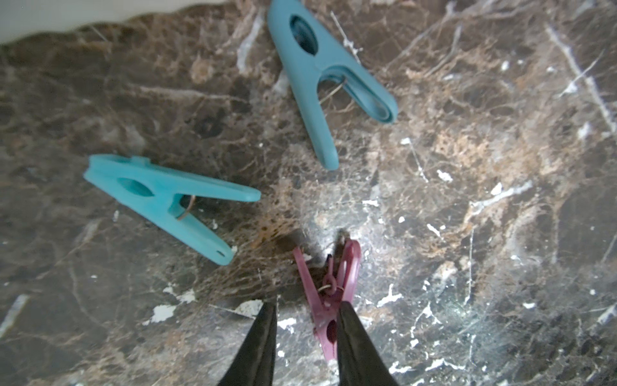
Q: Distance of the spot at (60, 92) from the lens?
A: 7.4 cm
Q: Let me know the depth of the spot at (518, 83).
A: 10.8 cm
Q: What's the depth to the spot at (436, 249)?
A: 11.8 cm
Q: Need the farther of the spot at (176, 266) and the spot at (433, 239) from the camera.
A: the spot at (433, 239)
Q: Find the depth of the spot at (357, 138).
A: 9.7 cm
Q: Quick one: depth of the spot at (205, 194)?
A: 7.8 cm
